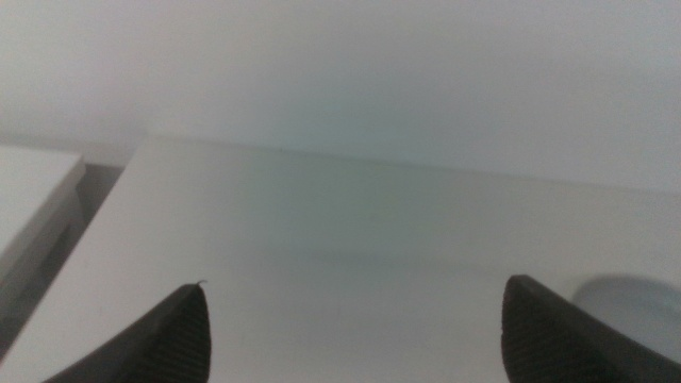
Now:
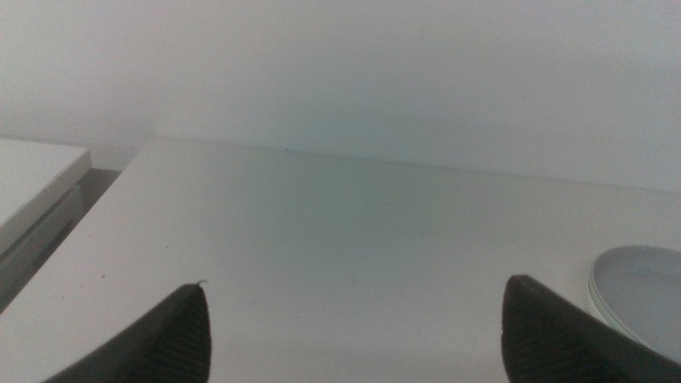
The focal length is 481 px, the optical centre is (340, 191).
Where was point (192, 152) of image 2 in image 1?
[188, 155]
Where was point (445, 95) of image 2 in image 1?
[445, 102]
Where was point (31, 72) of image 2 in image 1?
[22, 72]
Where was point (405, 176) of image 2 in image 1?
[401, 182]
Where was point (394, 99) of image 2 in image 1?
[392, 105]
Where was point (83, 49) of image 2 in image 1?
[73, 50]
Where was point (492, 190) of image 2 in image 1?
[486, 199]
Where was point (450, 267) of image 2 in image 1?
[436, 298]
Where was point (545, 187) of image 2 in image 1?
[540, 194]
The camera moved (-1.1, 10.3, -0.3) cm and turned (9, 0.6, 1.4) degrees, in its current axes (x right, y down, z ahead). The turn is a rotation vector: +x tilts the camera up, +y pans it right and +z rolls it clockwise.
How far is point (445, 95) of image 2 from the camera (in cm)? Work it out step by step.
Match in image 1: (445, 102)
Lens distortion: small
Corrected for the turn = (445, 102) rotated by (-9, -0.6, -1.4) degrees = (437, 176)
Disparity in y = 176 − 95 = 81 px
Pixels from centre = 176 − 191 = -15 px
Depth = (focal length × move down − pixels from centre × move ahead) / disparity = (481 × 10.3 − (-15) × (-0.3)) / 81 = (4954.3 − 4.5) / 81 = 4949.8 / 81 = 61.1 cm
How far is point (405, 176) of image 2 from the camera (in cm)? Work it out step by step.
Match in image 1: (401, 182)
Lens distortion: small
Corrected for the turn = (401, 182) rotated by (-9, -0.6, -1.4) degrees = (397, 256)
Disparity in y = 256 − 176 = 80 px
Pixels from centre = 256 − 191 = 65 px
Depth = (focal length × move down − pixels from centre × move ahead) / disparity = (481 × 10.3 − 65 × (-0.3)) / 80 = (4954.3 − (-19.5)) / 80 = 4973.8 / 80 = 62.2 cm
